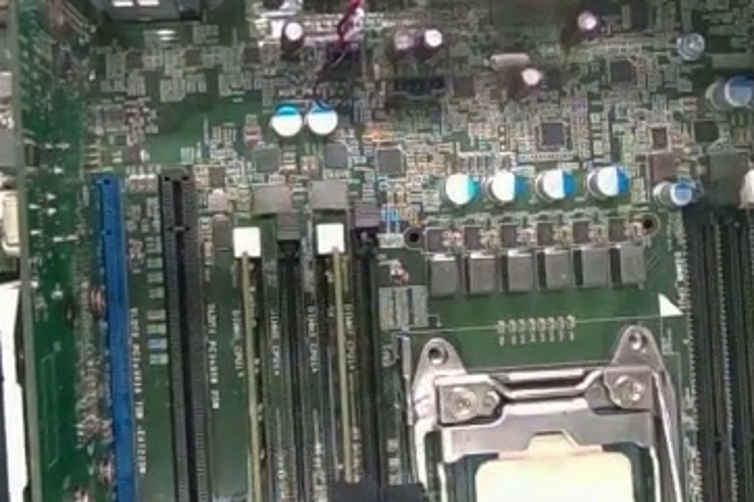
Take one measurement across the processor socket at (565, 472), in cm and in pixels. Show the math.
Real span ≈ 7.0 cm
Edge pixels: (423, 481), (680, 465)
Apparent span = √((680 - 423)² + (481 - 465)²) = 257 px
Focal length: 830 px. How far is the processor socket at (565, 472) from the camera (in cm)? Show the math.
Distance = focal length · real span / apparent span = 830 · 7.0 / 257 = 22.6 cm
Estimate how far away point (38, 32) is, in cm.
16.4
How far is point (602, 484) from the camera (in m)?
0.220
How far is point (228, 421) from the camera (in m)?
0.222
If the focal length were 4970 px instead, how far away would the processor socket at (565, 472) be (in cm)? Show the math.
Distance = focal length · real span / apparent span = 4970 · 7.0 / 257 = 135.4 cm
